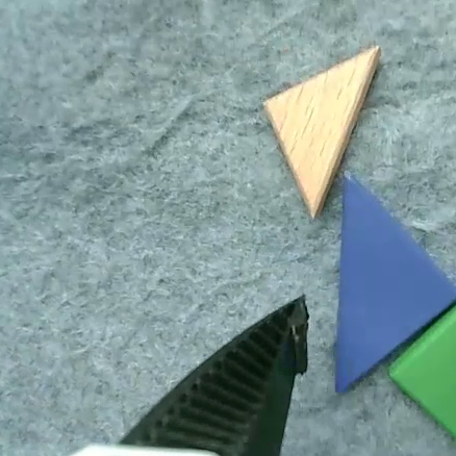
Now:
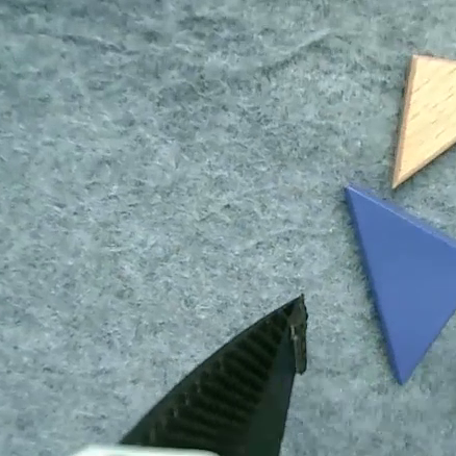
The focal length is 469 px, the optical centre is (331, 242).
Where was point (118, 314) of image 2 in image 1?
[104, 410]
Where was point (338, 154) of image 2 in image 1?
[239, 201]
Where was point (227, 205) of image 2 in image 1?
[161, 280]
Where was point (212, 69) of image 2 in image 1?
[106, 166]
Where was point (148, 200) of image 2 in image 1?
[95, 297]
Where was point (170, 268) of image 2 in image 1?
[133, 353]
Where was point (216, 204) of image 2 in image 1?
[151, 282]
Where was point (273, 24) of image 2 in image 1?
[141, 110]
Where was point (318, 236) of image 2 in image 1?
[250, 283]
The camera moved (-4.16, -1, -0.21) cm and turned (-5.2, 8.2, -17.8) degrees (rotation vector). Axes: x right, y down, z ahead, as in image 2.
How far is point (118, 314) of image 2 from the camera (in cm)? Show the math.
Match in image 1: (104, 410)
Lens distortion: small
Corrected for the turn = (104, 410) rotated by (5.2, -8.2, 17.8) degrees = (-17, 284)
Disparity in x = -17 - 118 = -135 px
Pixels from centre = -17 - 331 = -348 px
Depth = (focal length * move right - pixels from centre * move ahead) / disparity = (469 * (-4.16) - (-348) * (-0.21)) / (-135) = (-1951.04 - 73.08) / (-135) = -2024.12 / (-135) = 15.0 cm
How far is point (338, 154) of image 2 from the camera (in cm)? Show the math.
Match in image 1: (239, 201)
Lens distortion: small
Corrected for the turn = (239, 201) rotated by (5.2, -8.2, 17.8) degrees = (191, 117)
Disparity in x = 191 - 338 = -147 px
Pixels from centre = 191 - 331 = -140 px
Depth = (focal length * move right - pixels from centre * move ahead) / disparity = (469 * (-4.16) - (-140) * (-0.21)) / (-147) = (-1951.04 - 29.4) / (-147) = -1980.44 / (-147) = 13.5 cm
